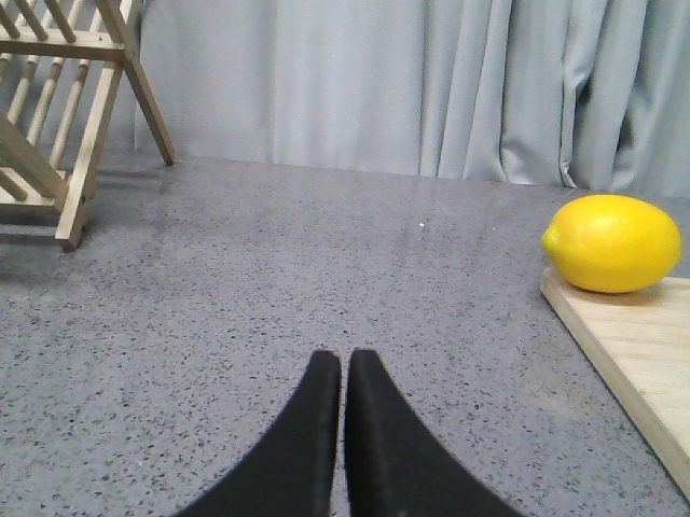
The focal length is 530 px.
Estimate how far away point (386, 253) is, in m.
0.444
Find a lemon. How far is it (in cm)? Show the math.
Pixel: (611, 242)
Endpoints: (611, 194), (611, 292)
Size in pixels = 292 - 194 = 98 px
Actual size ≈ 6.4 cm
Distance = focal length × actual size / size in pixels = 530 × 6.4 / 98 = 34.6 cm
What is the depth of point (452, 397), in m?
0.272
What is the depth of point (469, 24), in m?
0.633
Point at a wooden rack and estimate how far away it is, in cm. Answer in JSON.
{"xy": [35, 180], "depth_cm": 36.7}
